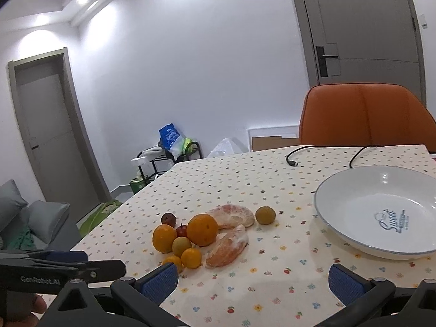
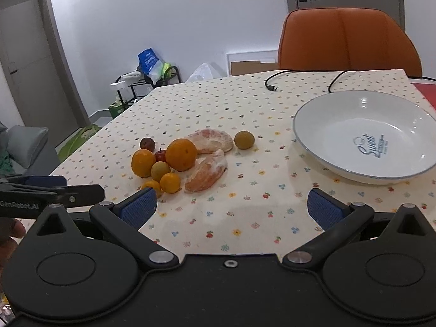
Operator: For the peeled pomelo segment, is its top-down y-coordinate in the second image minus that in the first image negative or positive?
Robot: negative
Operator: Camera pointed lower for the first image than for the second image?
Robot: no
